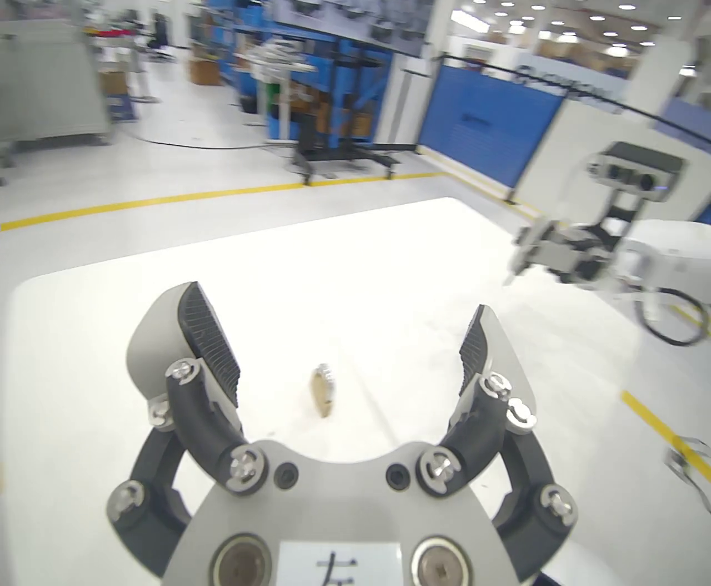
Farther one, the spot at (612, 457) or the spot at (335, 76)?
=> Looks like the spot at (335, 76).
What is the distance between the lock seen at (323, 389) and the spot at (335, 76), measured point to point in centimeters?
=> That's roughly 270.1 cm.
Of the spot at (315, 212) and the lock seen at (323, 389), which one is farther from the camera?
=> That would be the spot at (315, 212).
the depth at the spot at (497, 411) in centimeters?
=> Roughly 7.4 cm from the viewpoint.
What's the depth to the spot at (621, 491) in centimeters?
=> Estimated at 30.0 cm.
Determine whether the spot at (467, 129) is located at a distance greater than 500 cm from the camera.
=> No.
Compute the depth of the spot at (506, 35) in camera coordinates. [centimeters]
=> Roughly 329.9 cm from the viewpoint.
